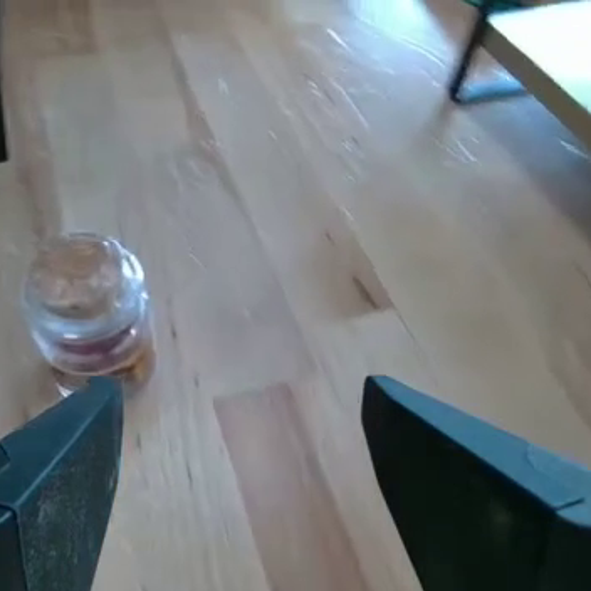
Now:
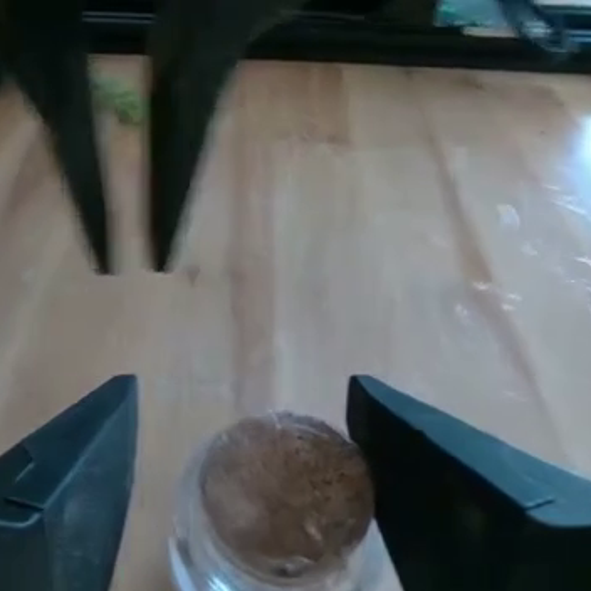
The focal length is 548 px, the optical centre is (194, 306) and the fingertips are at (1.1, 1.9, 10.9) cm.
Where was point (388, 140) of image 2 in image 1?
[128, 41]
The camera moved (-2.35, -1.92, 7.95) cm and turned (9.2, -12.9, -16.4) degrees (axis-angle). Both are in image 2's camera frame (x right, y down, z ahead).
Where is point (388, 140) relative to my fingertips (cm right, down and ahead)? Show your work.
Match in image 1: (128, 41)
Lens distortion: small
Corrected for the turn = (128, 41) rotated by (-9.2, 12.9, 16.4) degrees = (313, 149)
Parallax in x = 313 − 388 = -75 px
Pixels from centre = 313 − 194 = 119 px
Depth = (focal length × move right − pixels from centre × move ahead) ÷ parallax = (548 × (-2.35) − 119 × 7.95) ÷ (-75) = (-1287.8 − 946.05) ÷ (-75) = -2233.85 ÷ (-75) = 29.8 cm
Right of the camera = (x − centre x) × depth ÷ focal length = (388 − 194) × 29.8 ÷ 548 = 10.5 cm
Down from the camera = (y − centre y) × depth ÷ focal length = (140 − 306) × 29.8 ÷ 548 = -9.0 cm
From the fingertips = (right, down, depth) − fingertips = (10.5, -9.0, 29.8) − (1.1, 1.9, 10.9) = (9.4, -10.9, 18.9) cm
Would the fingertips close on that exact spot? no
